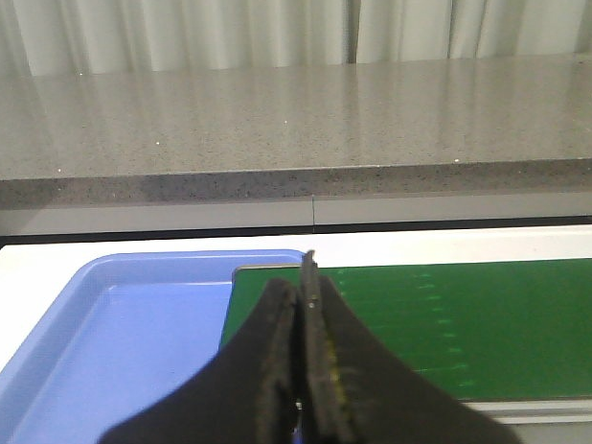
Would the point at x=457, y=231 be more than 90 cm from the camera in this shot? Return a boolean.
false
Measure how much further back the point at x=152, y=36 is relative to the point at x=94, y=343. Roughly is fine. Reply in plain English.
The gap is 68 cm.
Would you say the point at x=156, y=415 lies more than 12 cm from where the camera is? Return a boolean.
false
